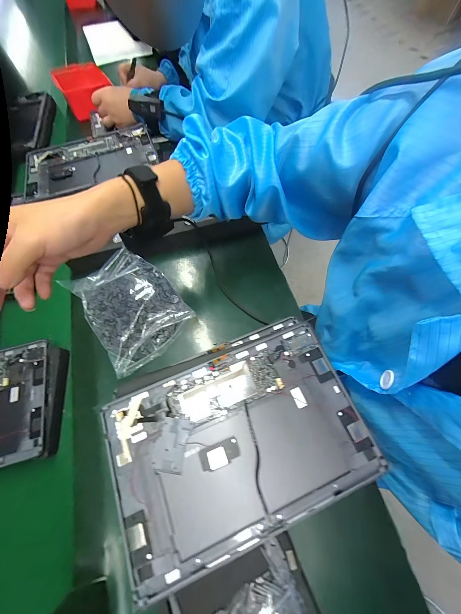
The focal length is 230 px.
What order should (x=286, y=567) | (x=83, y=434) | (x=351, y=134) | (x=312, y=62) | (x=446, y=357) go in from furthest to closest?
(x=312, y=62)
(x=83, y=434)
(x=286, y=567)
(x=351, y=134)
(x=446, y=357)

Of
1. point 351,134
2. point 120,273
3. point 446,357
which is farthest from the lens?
point 120,273

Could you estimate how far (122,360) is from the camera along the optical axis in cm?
35.8

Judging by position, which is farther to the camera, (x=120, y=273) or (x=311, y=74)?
(x=311, y=74)

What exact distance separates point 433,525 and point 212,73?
0.672 meters

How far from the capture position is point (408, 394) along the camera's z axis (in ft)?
0.658

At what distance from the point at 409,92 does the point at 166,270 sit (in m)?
0.387

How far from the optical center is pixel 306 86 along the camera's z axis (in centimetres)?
49.6

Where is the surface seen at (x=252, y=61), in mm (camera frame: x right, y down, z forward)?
(36, -403, 369)

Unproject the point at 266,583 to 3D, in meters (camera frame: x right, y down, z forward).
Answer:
(0.040, 0.311, 0.252)

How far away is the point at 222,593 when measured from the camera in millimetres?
254

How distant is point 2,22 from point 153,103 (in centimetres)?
187.6

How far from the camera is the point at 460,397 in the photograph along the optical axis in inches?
6.49

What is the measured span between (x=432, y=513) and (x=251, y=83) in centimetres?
61.4

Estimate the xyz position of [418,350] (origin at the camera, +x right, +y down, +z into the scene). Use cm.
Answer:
(14.1, 3.2, 17.0)

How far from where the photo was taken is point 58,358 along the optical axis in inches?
14.16

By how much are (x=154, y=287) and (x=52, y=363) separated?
196 mm

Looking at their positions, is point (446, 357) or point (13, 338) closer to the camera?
point (446, 357)

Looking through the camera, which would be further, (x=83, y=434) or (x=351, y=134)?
(x=83, y=434)

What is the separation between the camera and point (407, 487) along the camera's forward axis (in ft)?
0.756

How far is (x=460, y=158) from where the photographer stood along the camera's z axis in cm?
15.3

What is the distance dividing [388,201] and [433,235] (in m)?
0.056

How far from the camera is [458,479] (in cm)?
17.2
